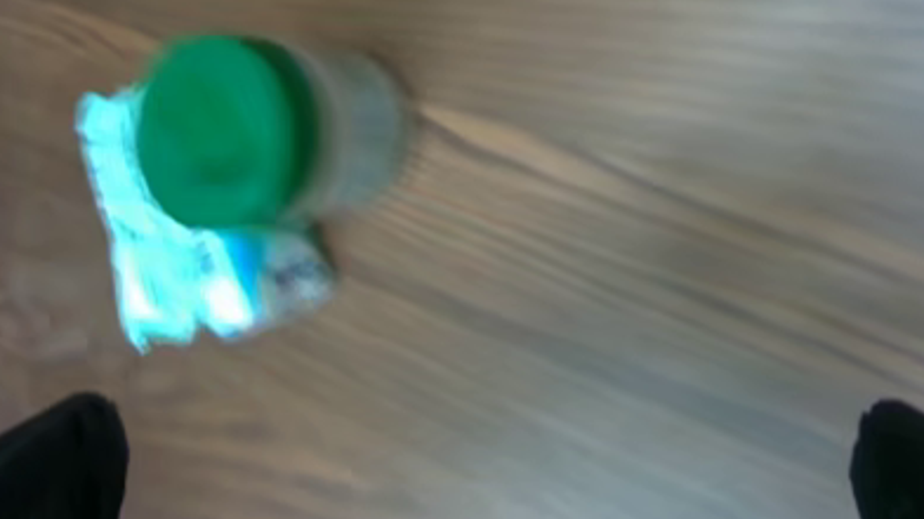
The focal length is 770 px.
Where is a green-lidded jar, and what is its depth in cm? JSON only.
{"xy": [274, 119], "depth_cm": 23.7}
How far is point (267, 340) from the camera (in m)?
0.350
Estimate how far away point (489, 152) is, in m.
0.301
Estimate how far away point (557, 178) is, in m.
0.290
